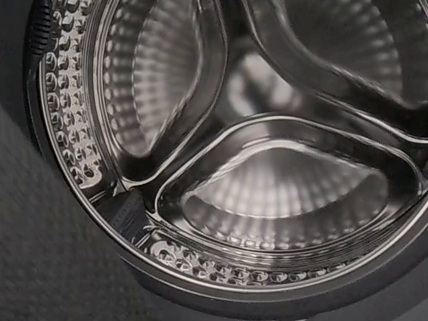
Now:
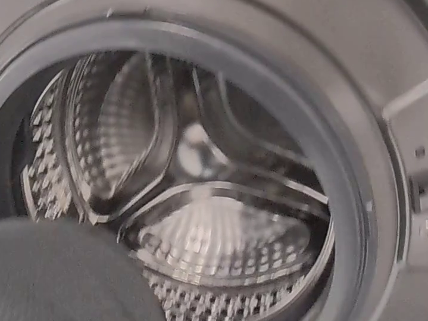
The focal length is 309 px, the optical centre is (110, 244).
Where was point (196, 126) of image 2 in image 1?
[249, 57]
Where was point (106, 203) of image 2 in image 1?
[141, 164]
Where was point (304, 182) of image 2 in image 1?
[378, 115]
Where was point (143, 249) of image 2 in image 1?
[187, 220]
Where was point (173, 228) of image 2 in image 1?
[226, 188]
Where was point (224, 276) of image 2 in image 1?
[290, 242]
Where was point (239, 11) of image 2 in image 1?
out of view
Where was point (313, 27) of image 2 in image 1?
out of view
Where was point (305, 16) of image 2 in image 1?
out of view
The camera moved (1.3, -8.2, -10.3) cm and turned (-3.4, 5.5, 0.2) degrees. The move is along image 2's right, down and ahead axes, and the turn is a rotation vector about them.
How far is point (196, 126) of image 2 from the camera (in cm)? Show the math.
Match in image 1: (249, 57)
Lens distortion: too large to triangulate
Depth ~ 42.2 cm
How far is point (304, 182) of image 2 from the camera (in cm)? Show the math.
Match in image 1: (378, 115)
Lens distortion: too large to triangulate
Depth ~ 40.0 cm
